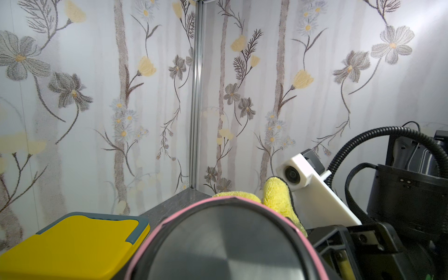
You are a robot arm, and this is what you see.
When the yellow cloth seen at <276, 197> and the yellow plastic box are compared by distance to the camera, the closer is the yellow cloth.
